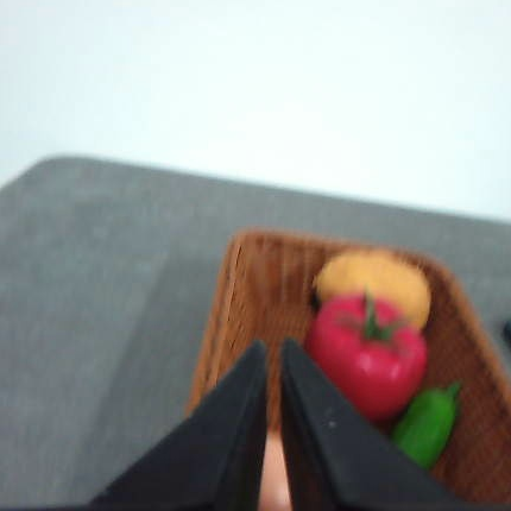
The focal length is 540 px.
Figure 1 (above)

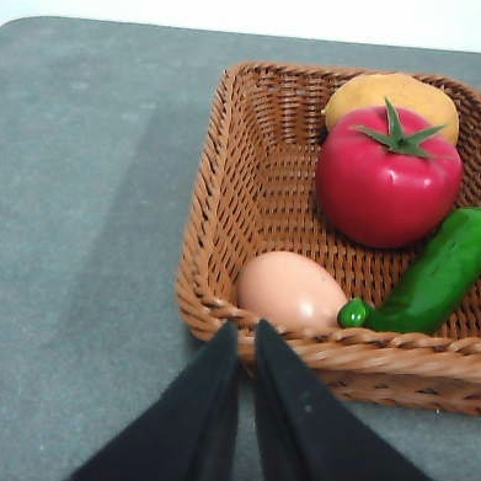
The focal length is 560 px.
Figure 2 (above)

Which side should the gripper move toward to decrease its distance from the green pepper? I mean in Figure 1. right
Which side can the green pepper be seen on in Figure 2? right
